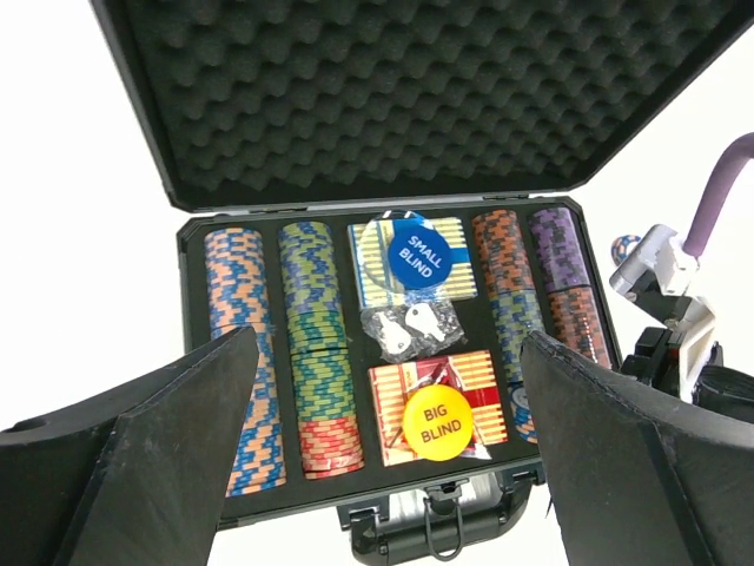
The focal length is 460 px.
Find the true width of the yellow BIG BLIND button at (437, 429). (in cm) 5.0 centimeters
Estimate how far from the lens the blue SMALL BLIND button at (412, 249) is. (in cm) 33.4 centimeters
Can you tell how far the case handle is from the camera? (in cm) 33.4 centimeters
